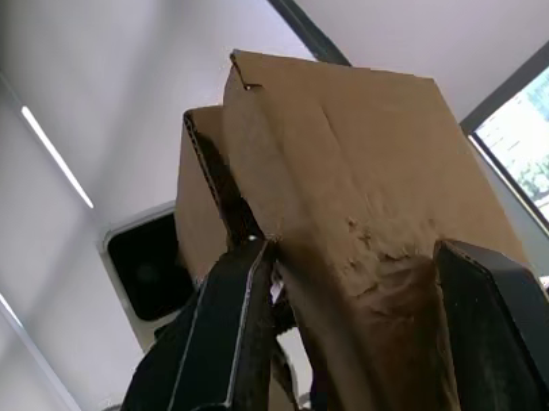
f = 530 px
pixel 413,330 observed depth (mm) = 90
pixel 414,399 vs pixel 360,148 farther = pixel 360,148
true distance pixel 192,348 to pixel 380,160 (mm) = 62
